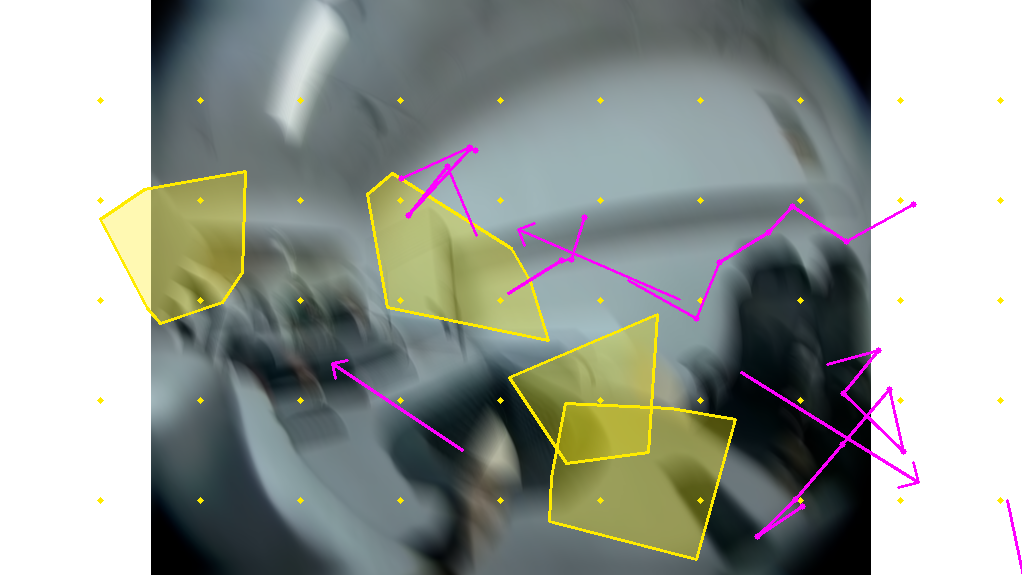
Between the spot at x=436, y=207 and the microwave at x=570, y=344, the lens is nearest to the microwave at x=570, y=344.
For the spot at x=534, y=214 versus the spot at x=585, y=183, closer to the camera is the spot at x=585, y=183.
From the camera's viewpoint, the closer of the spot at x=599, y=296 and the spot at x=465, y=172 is the spot at x=599, y=296.
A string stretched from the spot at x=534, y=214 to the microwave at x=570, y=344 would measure 915 mm.
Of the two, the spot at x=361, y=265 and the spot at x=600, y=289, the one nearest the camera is the spot at x=600, y=289.
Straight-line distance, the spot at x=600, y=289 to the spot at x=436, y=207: 1554 mm.
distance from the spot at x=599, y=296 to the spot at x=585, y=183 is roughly 697 mm
